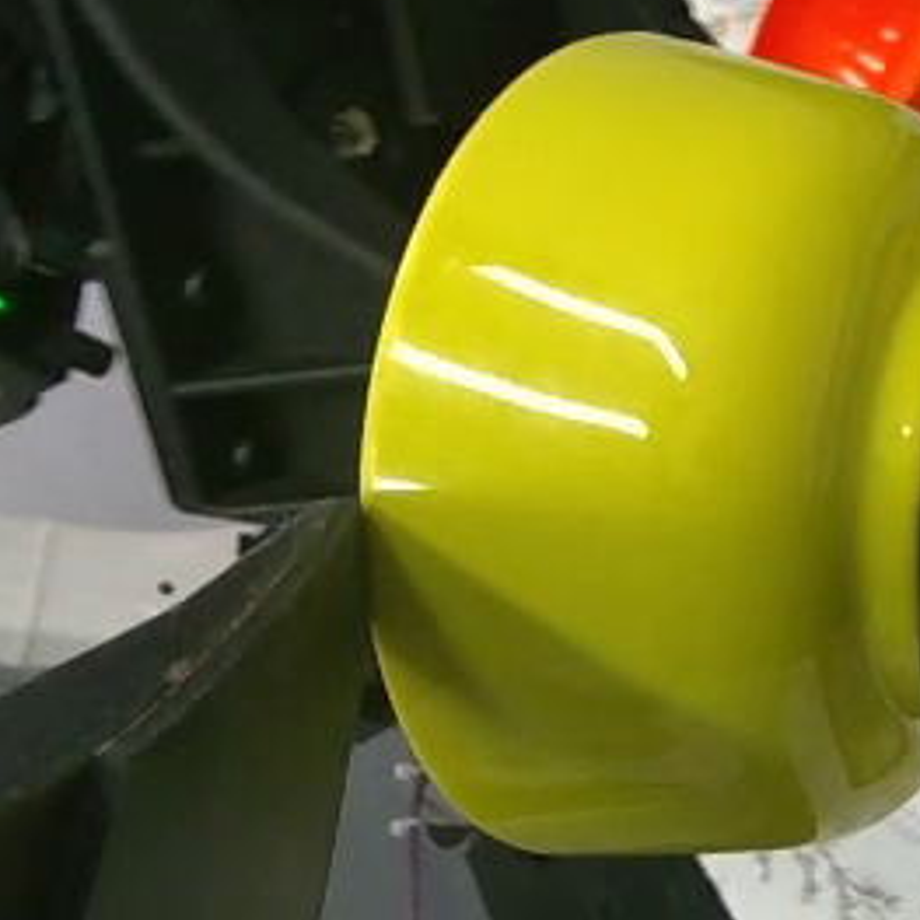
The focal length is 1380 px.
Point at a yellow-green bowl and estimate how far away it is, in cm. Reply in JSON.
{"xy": [718, 316], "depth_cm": 14.1}
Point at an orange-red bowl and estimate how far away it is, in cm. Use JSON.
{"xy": [876, 12], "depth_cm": 53.1}
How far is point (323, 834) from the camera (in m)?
0.117
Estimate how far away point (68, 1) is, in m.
0.205
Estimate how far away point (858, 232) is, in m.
0.149
